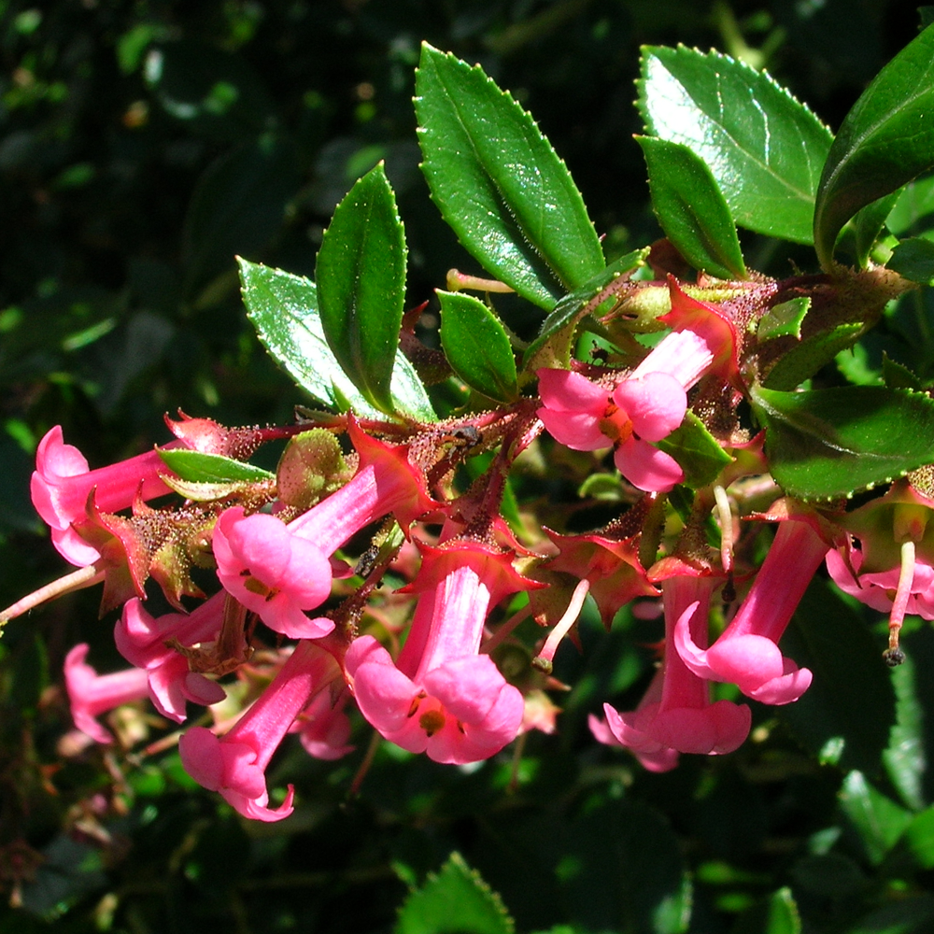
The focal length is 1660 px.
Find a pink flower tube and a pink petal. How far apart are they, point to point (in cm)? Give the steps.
Pink flower tube: at (312, 540), depth ~ 13.4 cm
Pink petal: at (652, 404), depth ~ 12.8 cm
Offset in the image plane ~ 2.9 cm
Depth offset = 13.4 - 12.8 = 0.6 cm
Total distance = sqrt(offset in the image plane**2 + depth offset**2) = sqrt(2.9**2 + 0.6**2) = 3.0 cm
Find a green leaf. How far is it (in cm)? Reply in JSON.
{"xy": [501, 183], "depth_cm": 15.5}
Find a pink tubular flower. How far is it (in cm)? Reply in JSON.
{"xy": [444, 663], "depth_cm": 13.0}
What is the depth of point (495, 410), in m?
0.147
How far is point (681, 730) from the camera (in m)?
0.138
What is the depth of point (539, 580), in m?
0.141
